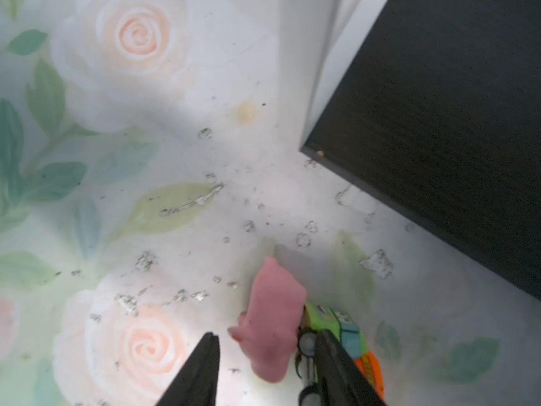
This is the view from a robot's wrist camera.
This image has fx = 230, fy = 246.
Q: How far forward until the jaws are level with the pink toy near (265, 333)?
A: 7 mm.
